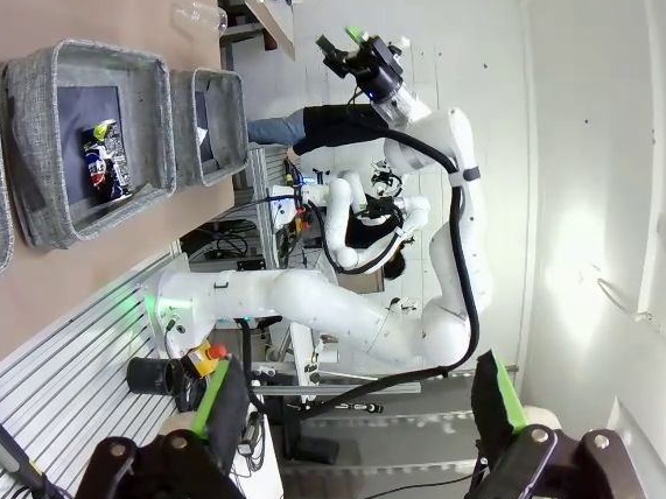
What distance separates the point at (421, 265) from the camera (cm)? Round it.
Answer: Roughly 379 centimeters.
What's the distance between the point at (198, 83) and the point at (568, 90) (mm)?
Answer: Somewhere around 2715 millimeters.
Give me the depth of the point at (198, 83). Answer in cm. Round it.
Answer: Looks like 84 centimeters.
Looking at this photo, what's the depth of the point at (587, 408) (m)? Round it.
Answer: Roughly 2.49 meters from the viewpoint.
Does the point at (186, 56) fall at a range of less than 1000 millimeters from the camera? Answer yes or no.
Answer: Yes
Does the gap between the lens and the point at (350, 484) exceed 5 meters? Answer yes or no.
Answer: No
